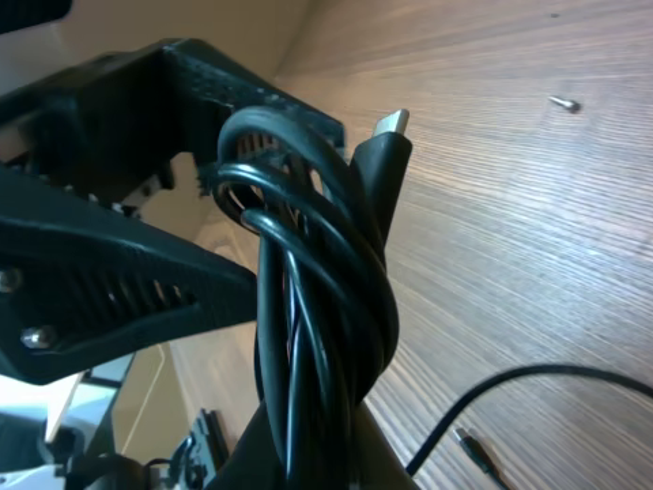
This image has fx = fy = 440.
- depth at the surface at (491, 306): 11.5 inches.
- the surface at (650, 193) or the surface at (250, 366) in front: The surface at (650, 193).
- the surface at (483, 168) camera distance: 13.4 inches.
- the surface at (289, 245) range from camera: 3.1 inches.
